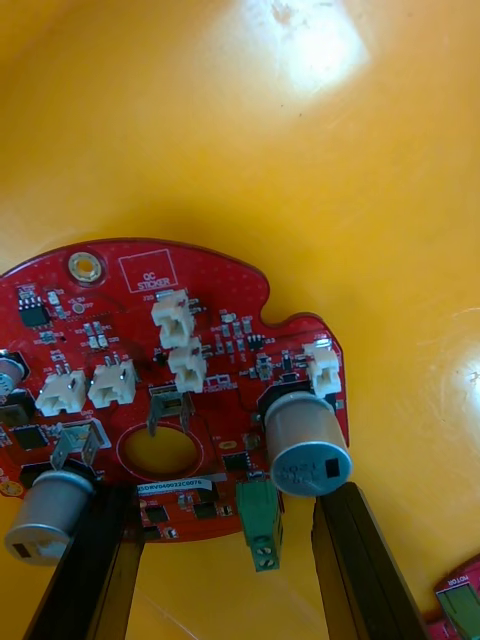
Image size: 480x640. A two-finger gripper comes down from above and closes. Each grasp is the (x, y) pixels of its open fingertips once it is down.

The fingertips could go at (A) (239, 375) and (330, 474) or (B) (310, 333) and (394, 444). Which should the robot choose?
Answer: A

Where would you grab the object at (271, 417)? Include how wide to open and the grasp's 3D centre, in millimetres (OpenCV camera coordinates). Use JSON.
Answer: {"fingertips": [[239, 373], [378, 446]], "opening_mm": 39, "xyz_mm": [18, 22, 85]}

